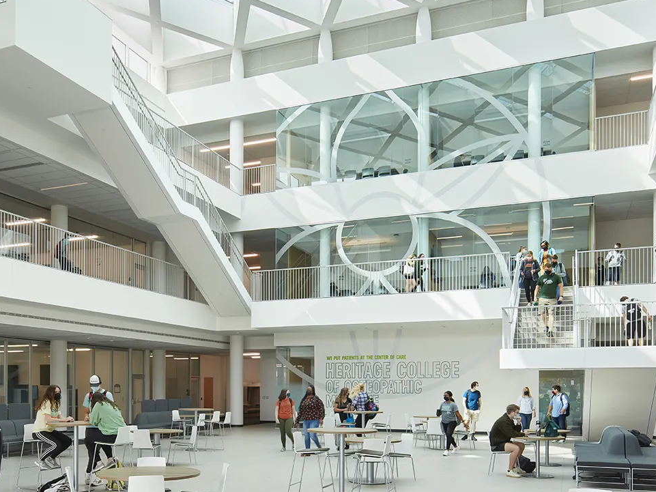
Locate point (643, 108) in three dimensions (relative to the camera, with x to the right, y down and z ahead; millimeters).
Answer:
(10797, -4744, 28687)

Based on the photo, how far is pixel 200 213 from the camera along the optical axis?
21.0m

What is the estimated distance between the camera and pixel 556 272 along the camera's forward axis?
2088 cm

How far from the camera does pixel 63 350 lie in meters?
23.9

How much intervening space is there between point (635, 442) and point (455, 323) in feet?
38.7

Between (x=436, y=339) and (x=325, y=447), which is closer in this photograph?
(x=325, y=447)

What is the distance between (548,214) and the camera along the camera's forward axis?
2429 centimetres

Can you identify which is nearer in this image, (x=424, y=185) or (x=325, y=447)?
(x=325, y=447)

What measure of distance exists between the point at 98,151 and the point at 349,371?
40.8 feet

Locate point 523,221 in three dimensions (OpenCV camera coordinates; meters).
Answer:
(5.82, -0.74, 24.78)

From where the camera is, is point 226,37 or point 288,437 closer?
point 288,437

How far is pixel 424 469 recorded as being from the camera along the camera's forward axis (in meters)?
15.5

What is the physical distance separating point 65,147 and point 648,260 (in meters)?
16.3

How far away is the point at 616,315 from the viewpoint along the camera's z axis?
1763 cm

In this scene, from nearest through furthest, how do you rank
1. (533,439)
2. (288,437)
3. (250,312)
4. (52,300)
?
(533,439), (52,300), (288,437), (250,312)

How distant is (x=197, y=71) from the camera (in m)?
29.6

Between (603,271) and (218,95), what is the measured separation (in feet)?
45.4

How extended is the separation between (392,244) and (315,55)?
725cm

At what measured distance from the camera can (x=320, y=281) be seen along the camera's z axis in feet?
84.5

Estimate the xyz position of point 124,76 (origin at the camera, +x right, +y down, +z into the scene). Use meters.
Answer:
(-4.65, -3.86, 18.23)

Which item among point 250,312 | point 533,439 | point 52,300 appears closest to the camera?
point 533,439

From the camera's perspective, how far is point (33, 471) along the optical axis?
48.6ft

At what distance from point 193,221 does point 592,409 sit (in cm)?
1066
